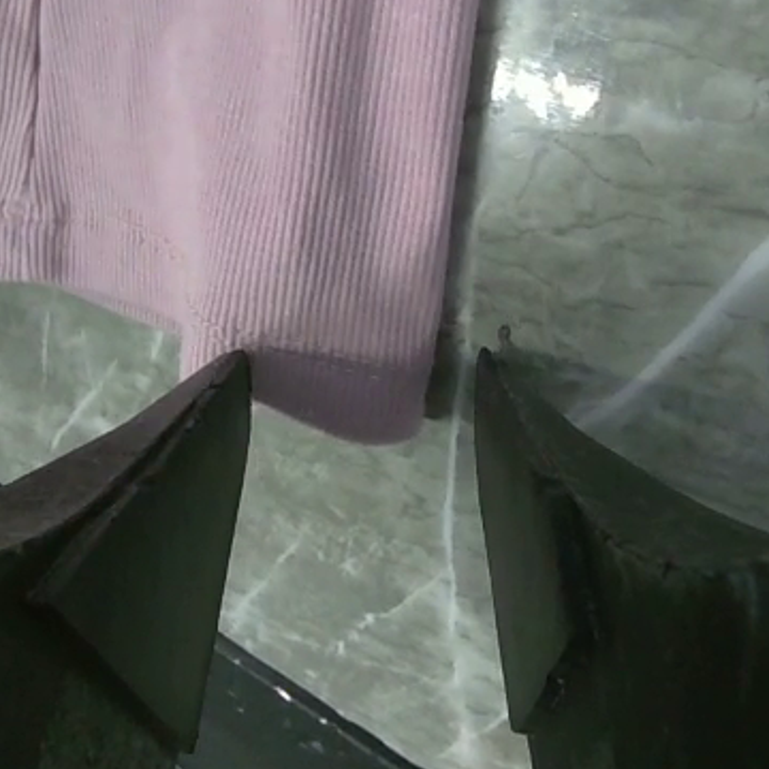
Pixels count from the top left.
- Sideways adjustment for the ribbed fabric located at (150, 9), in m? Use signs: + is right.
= -0.039
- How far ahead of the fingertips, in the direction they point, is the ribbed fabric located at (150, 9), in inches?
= 2.1
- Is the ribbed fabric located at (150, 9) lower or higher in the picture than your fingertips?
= higher
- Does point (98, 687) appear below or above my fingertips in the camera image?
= below
